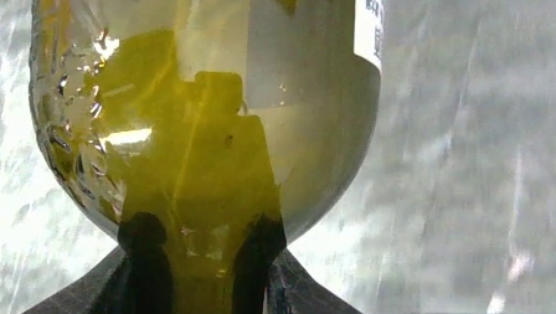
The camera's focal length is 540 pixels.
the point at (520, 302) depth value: 17.3 centimeters
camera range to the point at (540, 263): 17.1 centimeters
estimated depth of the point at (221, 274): 10.7 centimeters
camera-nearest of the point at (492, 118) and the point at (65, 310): the point at (65, 310)
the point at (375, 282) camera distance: 19.0 centimeters
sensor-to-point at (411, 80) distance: 18.9 centimeters
